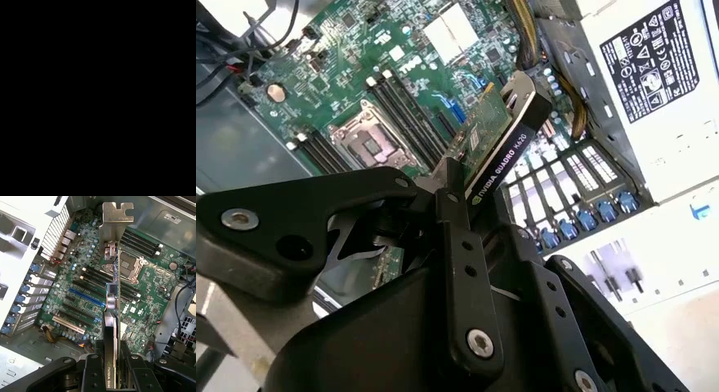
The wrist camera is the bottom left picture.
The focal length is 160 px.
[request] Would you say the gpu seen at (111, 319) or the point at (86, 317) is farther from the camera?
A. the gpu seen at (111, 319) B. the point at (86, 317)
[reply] B
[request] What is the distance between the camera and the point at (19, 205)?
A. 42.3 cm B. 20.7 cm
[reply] A
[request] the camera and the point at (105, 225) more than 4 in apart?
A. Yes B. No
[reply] A
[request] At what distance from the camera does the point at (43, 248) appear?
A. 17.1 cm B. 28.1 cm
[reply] B
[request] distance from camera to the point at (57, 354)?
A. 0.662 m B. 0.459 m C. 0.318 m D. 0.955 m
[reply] C
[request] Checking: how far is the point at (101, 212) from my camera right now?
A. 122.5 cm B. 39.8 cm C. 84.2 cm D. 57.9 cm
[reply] B
